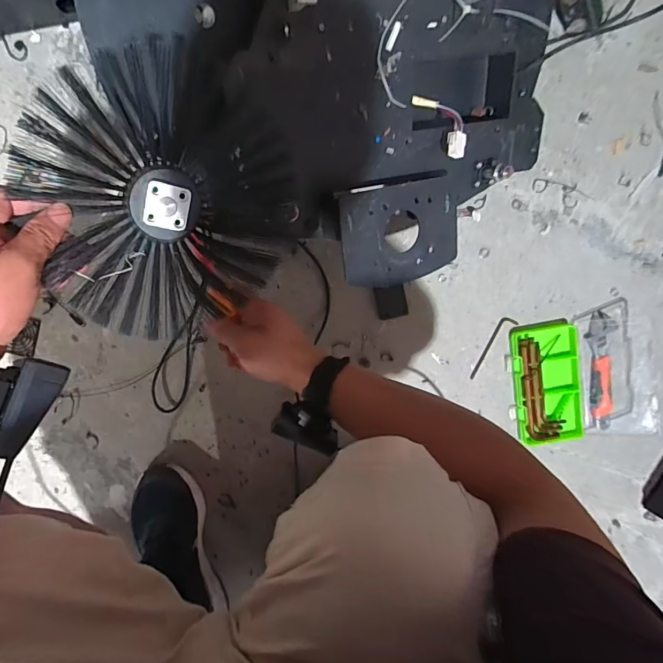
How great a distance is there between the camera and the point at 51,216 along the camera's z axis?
11.40 inches

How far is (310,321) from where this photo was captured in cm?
64.1

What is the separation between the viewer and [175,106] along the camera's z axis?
0.410 m

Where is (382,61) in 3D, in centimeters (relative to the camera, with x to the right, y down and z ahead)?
(5.0, -28.5, 44.6)

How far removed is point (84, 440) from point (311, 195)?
1.648 feet

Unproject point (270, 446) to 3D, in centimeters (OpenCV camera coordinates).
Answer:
(-10.3, 18.5, 65.8)

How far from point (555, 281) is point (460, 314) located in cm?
16.0

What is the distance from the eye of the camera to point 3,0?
46.5 centimetres

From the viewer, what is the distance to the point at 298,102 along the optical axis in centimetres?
42.1

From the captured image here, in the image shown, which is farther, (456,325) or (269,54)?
(456,325)

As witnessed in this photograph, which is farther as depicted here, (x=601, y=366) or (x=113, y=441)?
(x=601, y=366)

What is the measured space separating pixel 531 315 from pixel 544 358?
7.0 centimetres

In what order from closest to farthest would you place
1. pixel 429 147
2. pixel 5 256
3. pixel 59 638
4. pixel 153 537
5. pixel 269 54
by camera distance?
pixel 5 256 < pixel 59 638 < pixel 269 54 < pixel 429 147 < pixel 153 537

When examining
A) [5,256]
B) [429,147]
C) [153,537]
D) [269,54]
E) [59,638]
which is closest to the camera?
[5,256]

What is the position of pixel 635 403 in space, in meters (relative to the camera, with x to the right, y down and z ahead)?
(0.474, 0.114, 0.722)

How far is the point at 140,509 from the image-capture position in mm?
588

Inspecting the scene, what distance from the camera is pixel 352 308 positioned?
0.651 meters

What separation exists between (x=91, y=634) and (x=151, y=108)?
47.6 cm

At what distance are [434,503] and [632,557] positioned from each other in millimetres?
715

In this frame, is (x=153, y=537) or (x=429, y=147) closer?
(x=429, y=147)

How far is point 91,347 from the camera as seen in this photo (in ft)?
1.938

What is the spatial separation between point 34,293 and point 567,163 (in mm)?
726

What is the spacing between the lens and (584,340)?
28.27 inches
